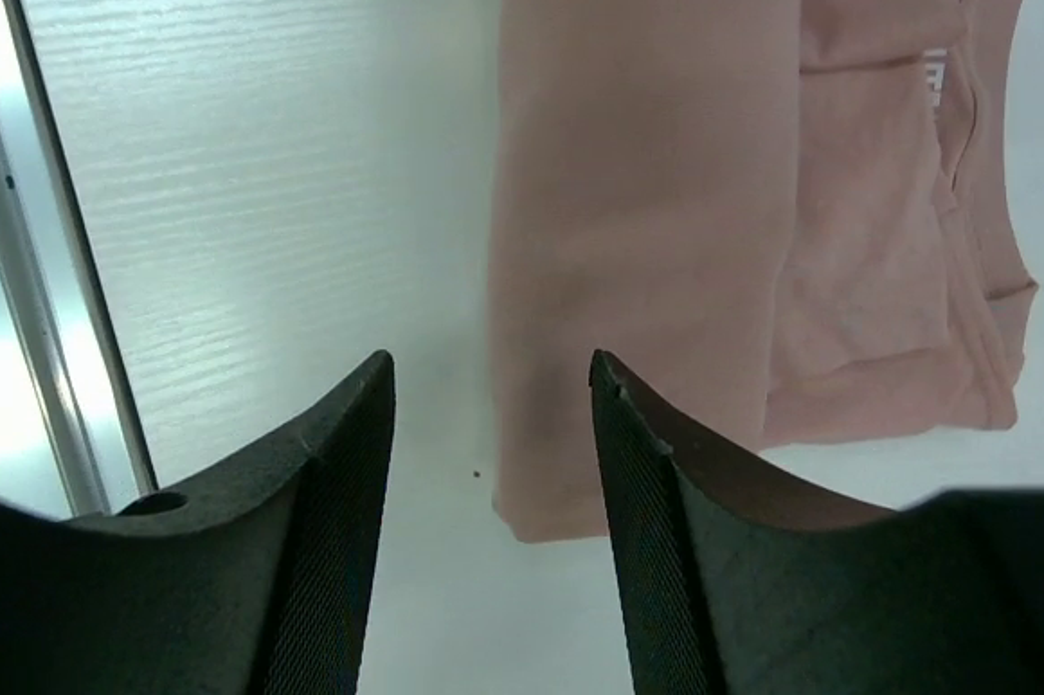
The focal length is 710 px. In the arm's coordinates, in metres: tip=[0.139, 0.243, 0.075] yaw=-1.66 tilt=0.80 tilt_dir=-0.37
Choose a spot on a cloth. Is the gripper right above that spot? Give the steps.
Cloth: at (751, 182)
Going straight down, the gripper lands at: (429, 309)
Gap right in the picture ≈ 0.081 m
Gap up in the picture ≈ 0.038 m
Picture right, in the arm's axes = (cos(yaw), sin(yaw)) = (cos(-1.66), sin(-1.66)) = (-0.089, -0.996)
Picture up, in the arm's axes = (-sin(yaw), cos(yaw)) = (0.996, -0.089)
Move = gap right × picture right + gap up × picture up = 0.081 × (-0.089, -0.996) + 0.038 × (0.996, -0.089) = (0.031, -0.084) m
Target = tip + move = (0.139, 0.243) + (0.031, -0.084) = (0.170, 0.159) m
Length of the move = √(0.031² + (-0.084)²) = 0.090 m
Lined up (within 0.02 m)? 0.090 ≥ 0.02, so no
